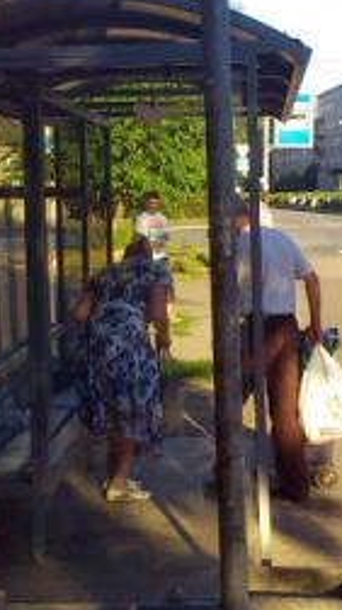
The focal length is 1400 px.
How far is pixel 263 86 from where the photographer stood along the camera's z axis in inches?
315

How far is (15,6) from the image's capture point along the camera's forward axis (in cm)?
567

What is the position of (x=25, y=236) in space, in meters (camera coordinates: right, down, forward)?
(-0.78, -0.36, 7.44)

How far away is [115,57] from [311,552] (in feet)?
9.93

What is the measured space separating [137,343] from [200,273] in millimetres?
24707

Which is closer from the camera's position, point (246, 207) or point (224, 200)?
point (224, 200)

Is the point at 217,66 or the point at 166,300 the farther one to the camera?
the point at 166,300

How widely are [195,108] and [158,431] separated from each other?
2.25 metres

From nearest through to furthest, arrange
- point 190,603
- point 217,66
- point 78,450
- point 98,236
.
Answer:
point 217,66 → point 190,603 → point 78,450 → point 98,236

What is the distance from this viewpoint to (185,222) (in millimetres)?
32517

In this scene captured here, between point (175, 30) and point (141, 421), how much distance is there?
7.10ft

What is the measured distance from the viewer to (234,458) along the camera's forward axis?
422cm

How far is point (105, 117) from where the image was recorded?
9.56m

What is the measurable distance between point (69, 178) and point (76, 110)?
1979 mm

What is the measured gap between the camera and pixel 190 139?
22.9 metres

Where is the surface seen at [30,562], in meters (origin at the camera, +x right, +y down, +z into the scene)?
(-0.67, 1.22, 6.71)

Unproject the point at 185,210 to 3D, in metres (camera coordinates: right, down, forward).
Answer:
(0.28, -1.85, 27.23)

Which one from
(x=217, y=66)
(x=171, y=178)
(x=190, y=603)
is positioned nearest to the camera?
(x=217, y=66)

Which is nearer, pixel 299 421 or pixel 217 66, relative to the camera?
pixel 217 66

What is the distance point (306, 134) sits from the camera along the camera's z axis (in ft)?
121

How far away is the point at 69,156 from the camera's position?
33.8ft

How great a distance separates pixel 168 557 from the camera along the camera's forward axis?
6.77 meters

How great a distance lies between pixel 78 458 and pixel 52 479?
68.9 inches
